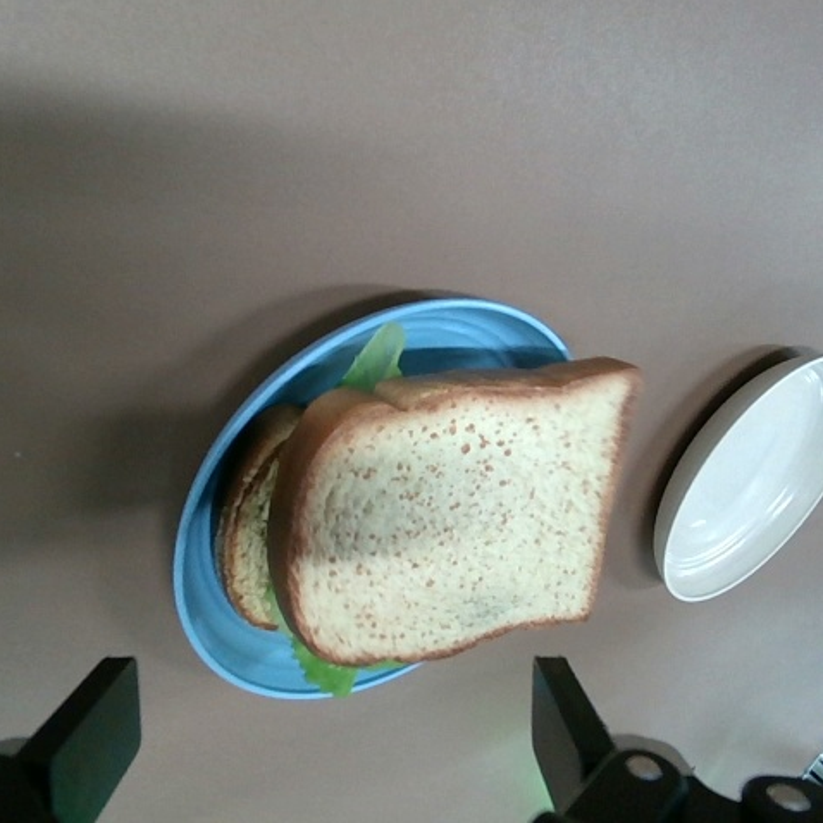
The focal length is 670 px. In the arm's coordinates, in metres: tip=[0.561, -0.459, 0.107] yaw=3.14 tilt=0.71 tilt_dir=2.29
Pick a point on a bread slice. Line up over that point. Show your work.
Bread slice: at (441, 503)
Going straight down, the gripper lands at: (200, 439)
Error right in the picture ≈ 0.060 m
Error up in the picture ≈ -0.006 m
Picture right, in the arm's axes = (cos(yaw), sin(yaw)) = (cos(3.14), sin(3.14)) = (-1.000, 0.002)
Picture up, in the arm's axes = (-sin(yaw), cos(yaw)) = (-0.002, -1.000)
Move = error right × picture right + error up × picture up = 0.060 × (-1.000, 0.002) + (-0.006) × (-0.002, -1.000) = (-0.060, 0.006) m
New position = tip + move = (0.561, -0.459) + (-0.060, 0.006) = (0.501, -0.453) m
Distance to move = √((-0.060)² + 0.006²) = 0.060 m
Lined up before the move (within 0.02 m)? 0.060 ≥ 0.02, so no
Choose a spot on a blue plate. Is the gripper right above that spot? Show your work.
Blue plate: at (453, 333)
Going straight down, the gripper lands at: (200, 439)
Error right in the picture ≈ 0.107 m
Error up in the picture ≈ 0.018 m
Picture right, in the arm's axes = (cos(yaw), sin(yaw)) = (cos(3.14), sin(3.14)) = (-1.000, 0.002)
Picture up, in the arm's axes = (-sin(yaw), cos(yaw)) = (-0.002, -1.000)
Move = error right × picture right + error up × picture up = 0.107 × (-1.000, 0.002) + 0.018 × (-0.002, -1.000) = (-0.107, -0.018) m
New position = tip + move = (0.561, -0.459) + (-0.107, -0.018) = (0.454, -0.477) m
Distance to move = √((-0.107)² + (-0.018)²) = 0.109 m
Lined up (within 0.02 m)? 0.109 ≥ 0.02, so no
